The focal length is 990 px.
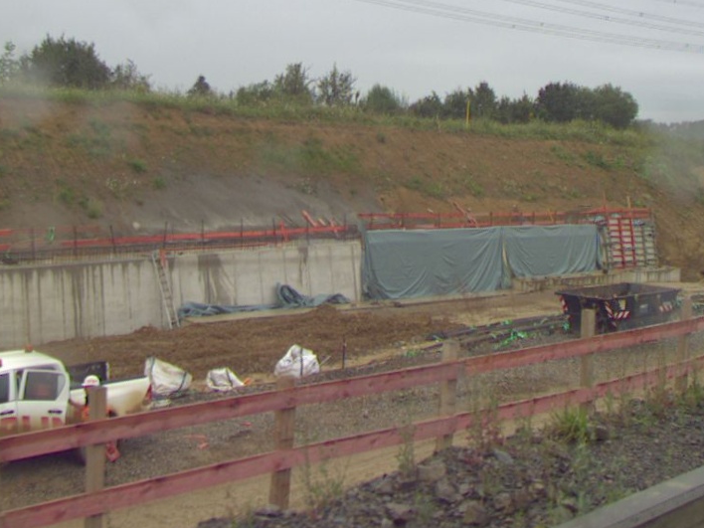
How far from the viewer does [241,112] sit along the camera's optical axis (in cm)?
4858

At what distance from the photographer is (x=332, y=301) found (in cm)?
4018

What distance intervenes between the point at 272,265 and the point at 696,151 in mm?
50947

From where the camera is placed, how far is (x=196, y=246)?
37.5 meters

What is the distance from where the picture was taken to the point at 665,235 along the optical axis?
6391cm

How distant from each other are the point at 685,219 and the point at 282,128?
2999cm

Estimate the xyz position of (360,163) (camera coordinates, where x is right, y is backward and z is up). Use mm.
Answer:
(371, -49878, 4869)

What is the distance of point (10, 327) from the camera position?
30.8 metres

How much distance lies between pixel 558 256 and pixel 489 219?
5.36 metres

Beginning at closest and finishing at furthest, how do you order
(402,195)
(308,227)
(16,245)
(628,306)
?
1. (628,306)
2. (16,245)
3. (308,227)
4. (402,195)

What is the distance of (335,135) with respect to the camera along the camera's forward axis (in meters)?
51.4

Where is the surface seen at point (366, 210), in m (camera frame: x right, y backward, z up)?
(0.65, -46.39, 2.42)

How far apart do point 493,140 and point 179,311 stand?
32311 millimetres

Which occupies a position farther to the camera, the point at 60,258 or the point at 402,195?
the point at 402,195

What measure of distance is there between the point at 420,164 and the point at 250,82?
10.6 meters

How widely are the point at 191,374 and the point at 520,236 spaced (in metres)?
29.7

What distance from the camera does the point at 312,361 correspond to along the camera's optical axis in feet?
85.1

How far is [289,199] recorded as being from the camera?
44.0m

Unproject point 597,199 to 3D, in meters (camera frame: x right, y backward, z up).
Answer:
(14.69, -61.58, 3.82)

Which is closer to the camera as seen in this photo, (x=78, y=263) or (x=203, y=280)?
(x=78, y=263)

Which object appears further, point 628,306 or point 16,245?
point 16,245

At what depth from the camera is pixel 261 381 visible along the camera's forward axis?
990 inches

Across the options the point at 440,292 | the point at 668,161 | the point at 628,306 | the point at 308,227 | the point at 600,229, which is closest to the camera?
the point at 628,306
